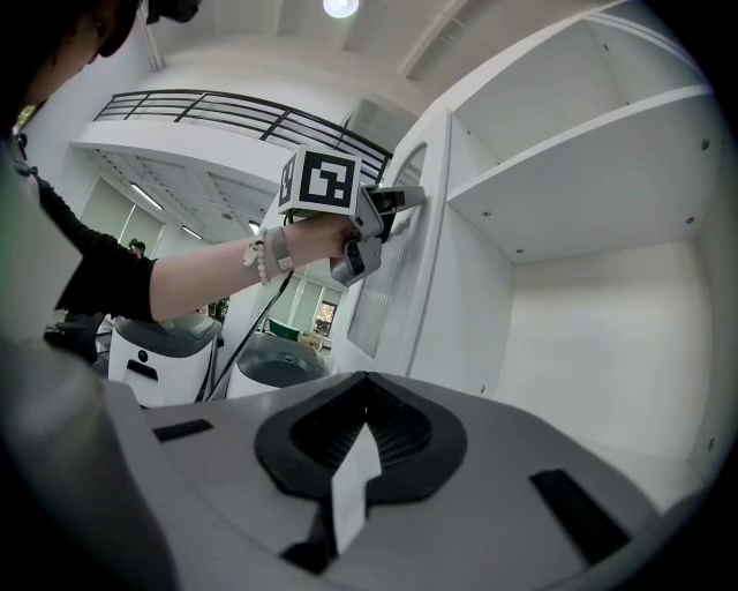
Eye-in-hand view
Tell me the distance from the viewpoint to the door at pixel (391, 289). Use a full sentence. Relative to the camera, the door at pixel (391, 289) sits at a depth of 11.1 inches.
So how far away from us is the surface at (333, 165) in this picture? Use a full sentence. Looking through the camera, the surface at (333, 165) is about 5.9 inches away.
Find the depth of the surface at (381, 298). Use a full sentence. Looking through the camera, the surface at (381, 298) is about 12.2 inches away.
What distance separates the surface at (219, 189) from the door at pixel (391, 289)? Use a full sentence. The real-world distance between the surface at (219, 189) and the door at pixel (391, 289) is approximately 135.9 inches.
